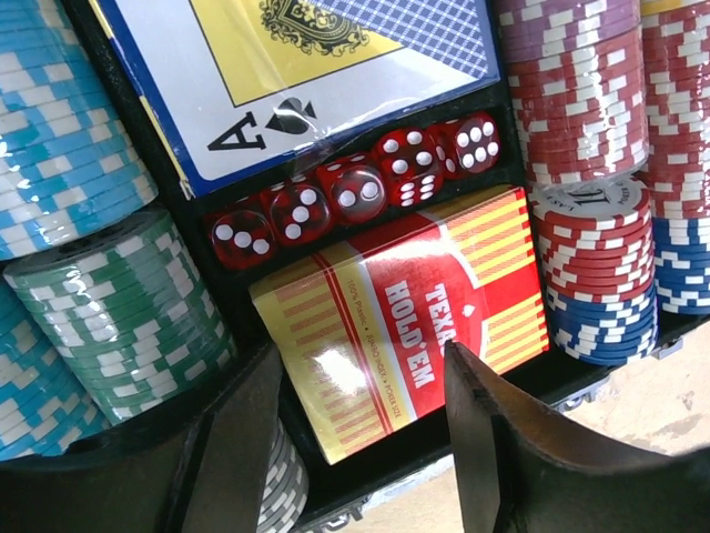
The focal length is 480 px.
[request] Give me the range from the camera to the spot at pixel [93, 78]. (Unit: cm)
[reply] 11.1 cm.
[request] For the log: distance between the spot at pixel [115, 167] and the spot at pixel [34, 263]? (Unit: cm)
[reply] 2.9 cm.
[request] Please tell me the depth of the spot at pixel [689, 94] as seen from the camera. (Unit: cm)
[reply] 13.9 cm.
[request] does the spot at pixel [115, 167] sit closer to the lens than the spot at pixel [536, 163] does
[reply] Yes.
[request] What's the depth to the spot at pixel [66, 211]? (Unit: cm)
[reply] 10.5 cm.
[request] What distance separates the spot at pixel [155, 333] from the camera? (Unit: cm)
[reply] 12.0 cm.
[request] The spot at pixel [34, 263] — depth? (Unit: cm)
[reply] 11.4 cm.
